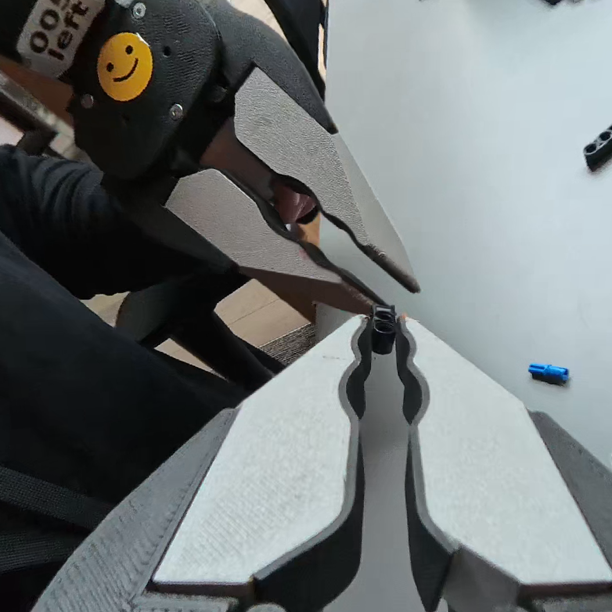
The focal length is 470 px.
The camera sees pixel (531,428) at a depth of 3.2 inches.
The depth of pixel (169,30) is 8.0 inches.
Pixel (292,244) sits 7.3 inches from the camera.
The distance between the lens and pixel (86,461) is 9.9 inches.
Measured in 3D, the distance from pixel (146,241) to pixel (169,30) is 8.0 inches.
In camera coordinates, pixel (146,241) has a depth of 15.2 inches.
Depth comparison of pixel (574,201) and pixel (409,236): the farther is pixel (409,236).
